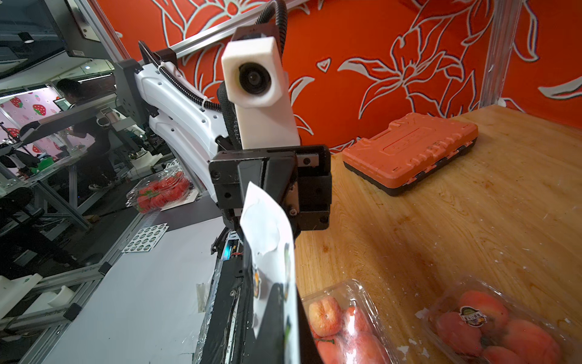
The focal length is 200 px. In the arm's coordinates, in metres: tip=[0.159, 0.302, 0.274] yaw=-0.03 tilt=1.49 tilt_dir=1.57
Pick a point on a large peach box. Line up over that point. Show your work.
Large peach box: at (343, 318)
Spot straight below the gripper: (286, 293)
Error right in the image ~ 0.015 m
Error up in the image ~ 0.079 m, after correcting for the viewing angle (in raw pixels, the point is below the landing spot)
Image right, in the arm's axes = (cos(yaw), sin(yaw)) = (cos(-0.03), sin(-0.03)) = (1.000, -0.030)
Image up, in the arm's axes = (-sin(yaw), cos(yaw)) = (0.030, 1.000)
Move = error right * image right + error up * image up = 0.015 * (1.000, -0.030) + 0.079 * (0.030, 1.000) = (0.017, 0.079) m
Target = tip + move = (0.159, 0.302) + (0.017, 0.079) = (0.176, 0.381) m
Distance to move = sqrt(0.017**2 + 0.079**2) = 0.081 m
Lined up before moving (within 0.02 m)? 0.081 >= 0.02, so no
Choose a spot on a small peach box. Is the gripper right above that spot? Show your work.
Small peach box: at (491, 328)
Spot straight below the gripper: (286, 293)
Error right in the image ~ 0.171 m
Error up in the image ~ 0.060 m, after correcting for the viewing angle (in raw pixels, the point is below the landing spot)
Image right, in the arm's axes = (cos(yaw), sin(yaw)) = (cos(-0.03), sin(-0.03)) = (1.000, -0.030)
Image up, in the arm's axes = (-sin(yaw), cos(yaw)) = (0.030, 1.000)
Move = error right * image right + error up * image up = 0.171 * (1.000, -0.030) + 0.060 * (0.030, 1.000) = (0.173, 0.055) m
Target = tip + move = (0.159, 0.302) + (0.173, 0.055) = (0.332, 0.357) m
Distance to move = sqrt(0.173**2 + 0.055**2) = 0.182 m
Lined up (within 0.02 m)? 0.182 >= 0.02, so no
